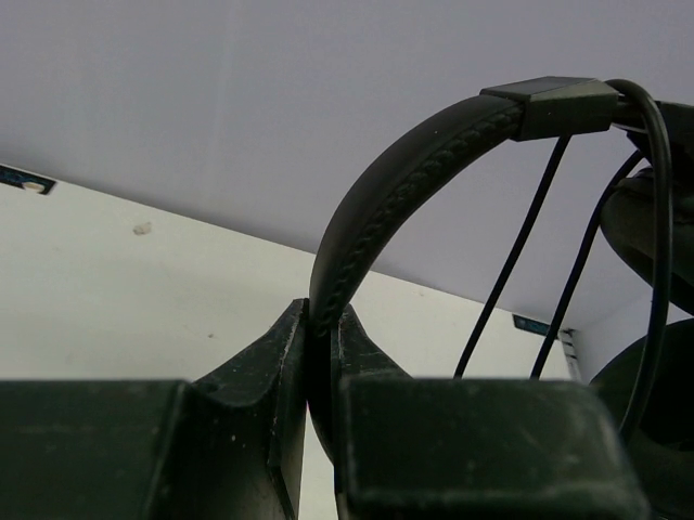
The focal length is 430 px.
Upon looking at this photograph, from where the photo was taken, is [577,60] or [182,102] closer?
[577,60]

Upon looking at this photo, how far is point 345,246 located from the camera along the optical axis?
10.8 centimetres

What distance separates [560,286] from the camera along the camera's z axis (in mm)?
814

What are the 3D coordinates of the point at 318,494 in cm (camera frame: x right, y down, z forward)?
(-2.7, 30.3, 55.5)

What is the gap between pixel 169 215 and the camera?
72.8cm

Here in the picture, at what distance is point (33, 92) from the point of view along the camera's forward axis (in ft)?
1.902

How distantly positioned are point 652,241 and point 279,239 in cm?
68.4

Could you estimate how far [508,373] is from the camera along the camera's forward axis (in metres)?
0.782

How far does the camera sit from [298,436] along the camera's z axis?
0.100 metres

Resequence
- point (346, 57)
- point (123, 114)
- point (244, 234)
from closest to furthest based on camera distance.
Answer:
point (346, 57) < point (123, 114) < point (244, 234)

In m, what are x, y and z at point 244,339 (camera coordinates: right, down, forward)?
(-0.143, 0.114, 0.644)

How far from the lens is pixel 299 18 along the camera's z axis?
48.1 cm

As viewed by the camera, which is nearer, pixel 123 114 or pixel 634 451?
pixel 634 451

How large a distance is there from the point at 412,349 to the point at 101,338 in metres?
0.483

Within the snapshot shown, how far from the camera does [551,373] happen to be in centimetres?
82.4

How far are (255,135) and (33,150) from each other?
363 millimetres

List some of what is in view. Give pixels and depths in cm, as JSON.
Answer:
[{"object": "thin headband", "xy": [390, 184], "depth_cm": 10.3}, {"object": "earcup", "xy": [651, 228], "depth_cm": 12.7}]

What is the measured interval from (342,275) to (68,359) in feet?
1.880
